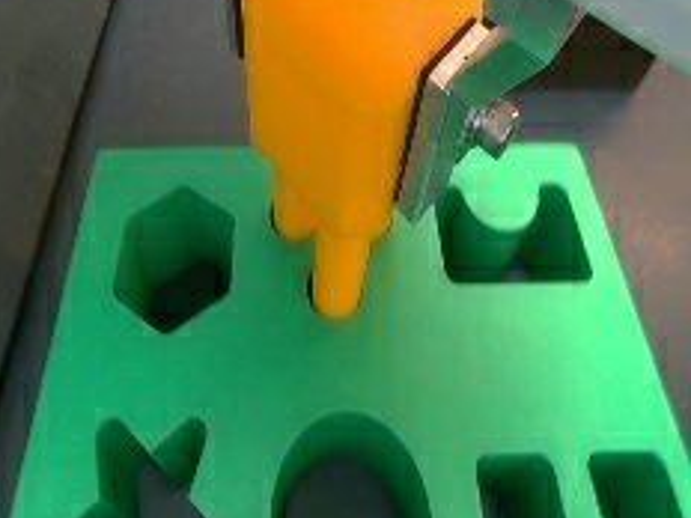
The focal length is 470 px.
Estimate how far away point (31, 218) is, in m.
0.250
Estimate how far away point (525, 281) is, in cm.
24.0
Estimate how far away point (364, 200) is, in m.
0.141
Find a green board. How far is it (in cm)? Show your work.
Position in the image: (492, 361)
Edges: (49, 360), (650, 360)
Apparent size = 650 − 49 = 601 px
Actual size ≈ 22.9 cm
Distance = focal length × actual size ÷ apparent size = 470 × 22.9 ÷ 601 = 17.9 cm
